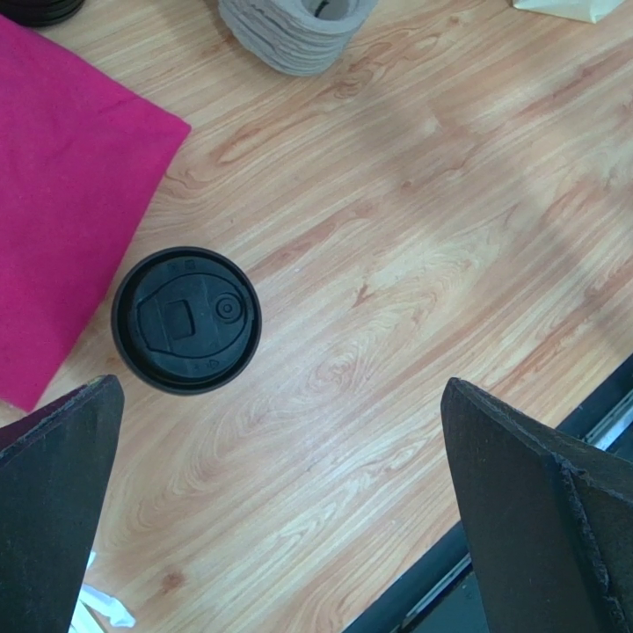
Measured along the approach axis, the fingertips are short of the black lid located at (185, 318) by 0.131m.
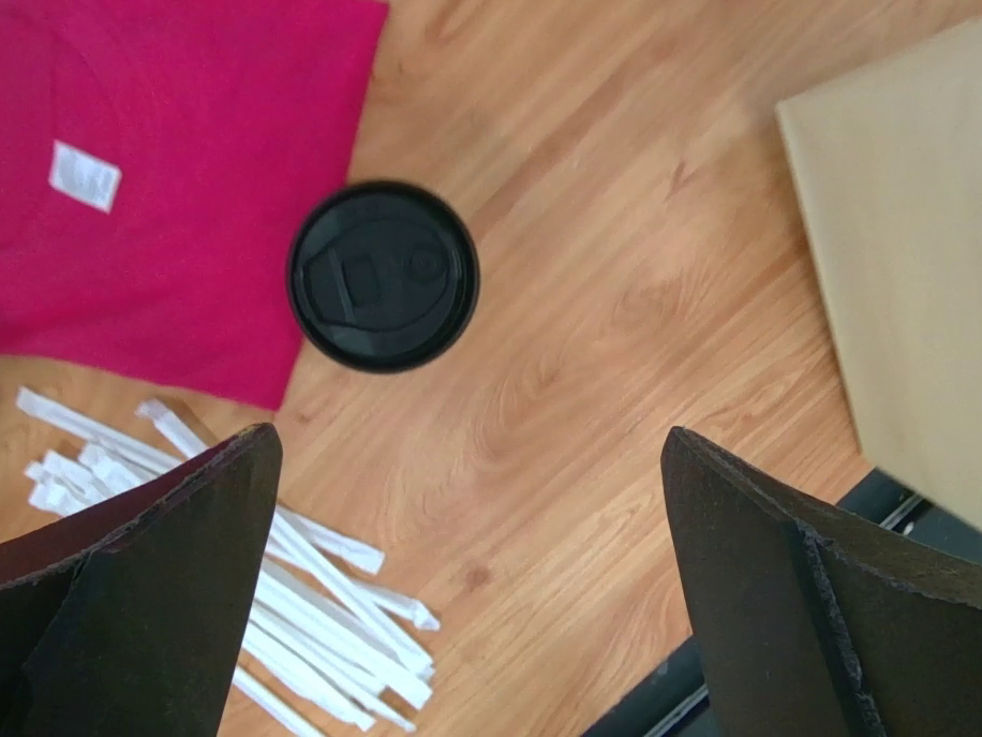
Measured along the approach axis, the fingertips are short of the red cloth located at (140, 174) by 0.248m.
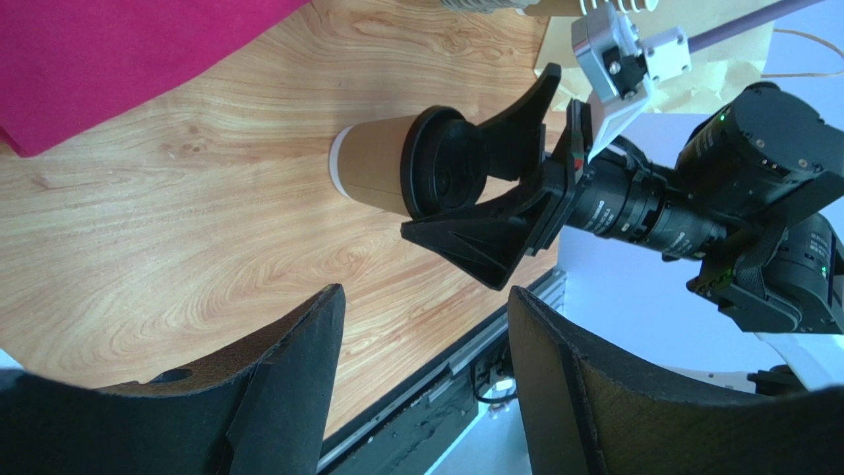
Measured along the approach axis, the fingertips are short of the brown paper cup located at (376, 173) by 0.153m.
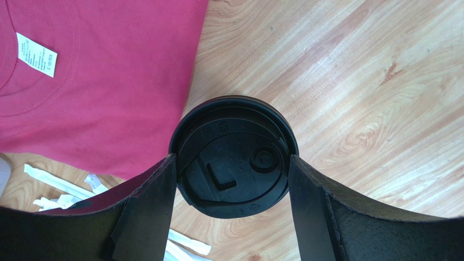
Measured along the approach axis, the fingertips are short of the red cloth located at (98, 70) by 0.103m.
